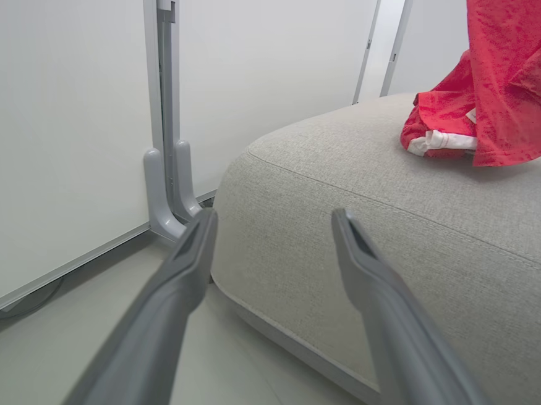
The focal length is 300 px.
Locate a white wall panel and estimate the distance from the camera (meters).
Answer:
(12,137), 0.401 meters

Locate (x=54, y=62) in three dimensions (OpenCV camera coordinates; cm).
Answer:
(-29.5, -19.2, 40.8)

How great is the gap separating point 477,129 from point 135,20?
0.519 meters

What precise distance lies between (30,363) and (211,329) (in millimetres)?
275

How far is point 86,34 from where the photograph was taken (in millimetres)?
429

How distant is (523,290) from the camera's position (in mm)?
238

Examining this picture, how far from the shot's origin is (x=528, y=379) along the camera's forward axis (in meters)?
0.242

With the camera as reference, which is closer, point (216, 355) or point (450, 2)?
point (216, 355)

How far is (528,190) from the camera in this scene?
29.7 centimetres

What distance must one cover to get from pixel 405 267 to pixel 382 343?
0.805ft

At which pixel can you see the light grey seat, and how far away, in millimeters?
(446, 248), 268 millimeters

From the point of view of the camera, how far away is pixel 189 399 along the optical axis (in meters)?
0.443

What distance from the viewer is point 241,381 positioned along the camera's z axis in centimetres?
47.1

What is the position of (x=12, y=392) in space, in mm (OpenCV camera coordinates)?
(-365, 270, 422)

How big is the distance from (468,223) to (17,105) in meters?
0.550

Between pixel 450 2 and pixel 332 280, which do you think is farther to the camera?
pixel 450 2

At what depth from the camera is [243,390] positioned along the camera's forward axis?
18.07 inches

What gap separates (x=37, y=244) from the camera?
48.3 centimetres

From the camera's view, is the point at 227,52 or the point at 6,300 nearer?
the point at 6,300

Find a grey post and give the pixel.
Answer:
(167,168)

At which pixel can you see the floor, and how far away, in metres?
(235,384), 0.467 metres
